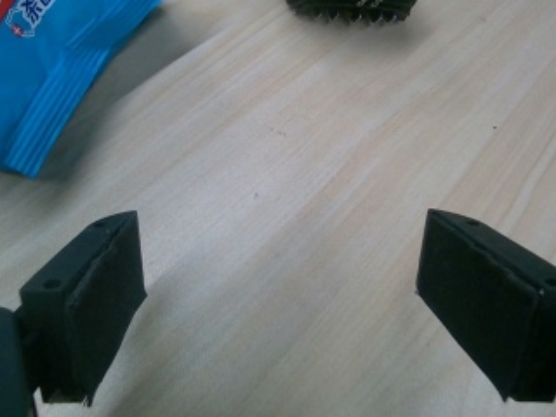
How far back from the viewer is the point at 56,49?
0.116 meters

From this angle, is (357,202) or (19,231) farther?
(357,202)

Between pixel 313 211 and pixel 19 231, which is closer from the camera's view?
pixel 19 231

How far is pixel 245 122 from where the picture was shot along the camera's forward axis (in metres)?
0.157

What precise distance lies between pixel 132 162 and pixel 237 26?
89 mm

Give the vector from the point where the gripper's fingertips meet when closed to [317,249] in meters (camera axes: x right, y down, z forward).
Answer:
(0.015, 0.007, 0.026)

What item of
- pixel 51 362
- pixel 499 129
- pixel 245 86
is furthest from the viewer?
pixel 499 129

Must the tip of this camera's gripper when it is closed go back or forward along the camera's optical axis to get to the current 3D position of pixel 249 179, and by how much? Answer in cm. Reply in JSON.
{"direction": "forward", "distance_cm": 3.2}

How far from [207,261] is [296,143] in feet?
0.205

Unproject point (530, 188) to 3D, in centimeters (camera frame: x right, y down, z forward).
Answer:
(11.0, -0.9, 17.5)

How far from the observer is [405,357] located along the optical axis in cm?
13.0

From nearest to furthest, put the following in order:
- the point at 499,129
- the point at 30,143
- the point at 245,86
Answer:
the point at 30,143
the point at 245,86
the point at 499,129

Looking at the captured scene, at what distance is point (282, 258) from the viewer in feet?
0.444

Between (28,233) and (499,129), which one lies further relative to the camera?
(499,129)

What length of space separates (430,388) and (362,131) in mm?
102

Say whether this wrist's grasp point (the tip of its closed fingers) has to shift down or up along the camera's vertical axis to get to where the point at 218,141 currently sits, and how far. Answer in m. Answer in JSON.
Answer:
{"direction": "up", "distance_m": 0.034}

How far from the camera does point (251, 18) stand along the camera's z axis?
184 mm

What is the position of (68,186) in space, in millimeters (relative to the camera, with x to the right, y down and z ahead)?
(-75, -8, 128)

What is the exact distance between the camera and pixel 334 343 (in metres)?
0.127

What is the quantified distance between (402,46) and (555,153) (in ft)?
0.288

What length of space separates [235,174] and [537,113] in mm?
156

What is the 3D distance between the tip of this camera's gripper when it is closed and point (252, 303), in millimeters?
28

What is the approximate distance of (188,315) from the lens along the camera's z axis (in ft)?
0.393

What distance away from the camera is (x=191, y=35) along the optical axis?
0.171 metres

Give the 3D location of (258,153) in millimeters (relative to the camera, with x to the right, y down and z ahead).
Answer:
(-8, -22, 152)

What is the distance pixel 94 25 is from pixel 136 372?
115 millimetres

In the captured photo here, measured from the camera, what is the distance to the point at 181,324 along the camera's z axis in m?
0.118
